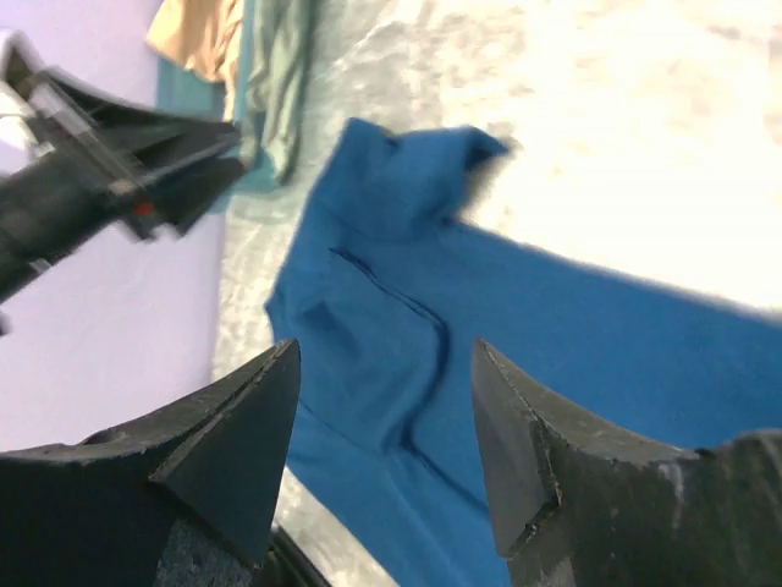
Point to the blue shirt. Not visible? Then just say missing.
(x=526, y=330)
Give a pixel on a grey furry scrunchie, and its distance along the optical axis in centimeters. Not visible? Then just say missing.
missing
